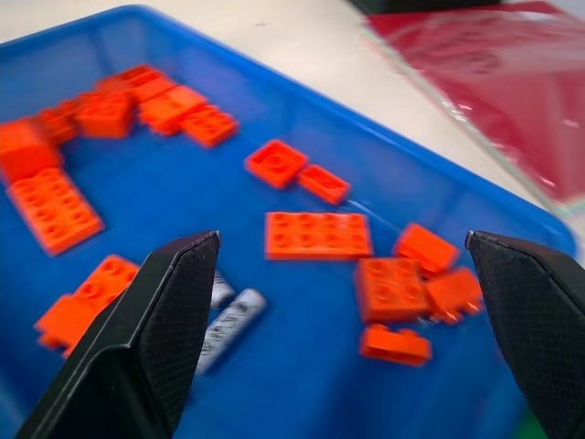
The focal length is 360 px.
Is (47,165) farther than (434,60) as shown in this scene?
No

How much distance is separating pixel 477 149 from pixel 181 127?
0.248m

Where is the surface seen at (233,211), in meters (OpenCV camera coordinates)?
(-0.037, -0.005, 0.239)

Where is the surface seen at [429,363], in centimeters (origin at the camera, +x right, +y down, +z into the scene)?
(7.1, 7.3, 18.1)

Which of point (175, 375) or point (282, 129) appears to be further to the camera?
point (282, 129)

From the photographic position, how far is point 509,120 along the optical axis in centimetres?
30.9

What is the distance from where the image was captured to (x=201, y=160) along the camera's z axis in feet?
0.875

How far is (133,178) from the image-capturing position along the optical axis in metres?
0.254

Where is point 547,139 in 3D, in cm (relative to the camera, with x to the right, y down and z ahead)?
(21.6, -6.7, 29.8)

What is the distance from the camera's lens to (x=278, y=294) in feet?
0.670

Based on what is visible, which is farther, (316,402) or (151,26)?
(151,26)

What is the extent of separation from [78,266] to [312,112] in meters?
0.174

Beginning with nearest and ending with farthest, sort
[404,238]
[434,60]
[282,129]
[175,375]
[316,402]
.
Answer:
1. [175,375]
2. [316,402]
3. [404,238]
4. [282,129]
5. [434,60]

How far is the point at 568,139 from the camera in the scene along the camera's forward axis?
0.300 meters

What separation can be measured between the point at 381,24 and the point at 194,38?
0.235 m

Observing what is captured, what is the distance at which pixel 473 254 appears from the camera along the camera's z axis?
101 mm

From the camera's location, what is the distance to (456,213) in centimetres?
20.7

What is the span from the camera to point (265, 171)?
24.4 centimetres

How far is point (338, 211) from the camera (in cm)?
24.1

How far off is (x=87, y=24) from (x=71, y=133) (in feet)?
0.282

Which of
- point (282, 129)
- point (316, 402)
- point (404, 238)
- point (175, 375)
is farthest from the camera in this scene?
point (282, 129)

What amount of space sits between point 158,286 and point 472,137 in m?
0.326

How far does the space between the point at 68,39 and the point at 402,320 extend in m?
0.306
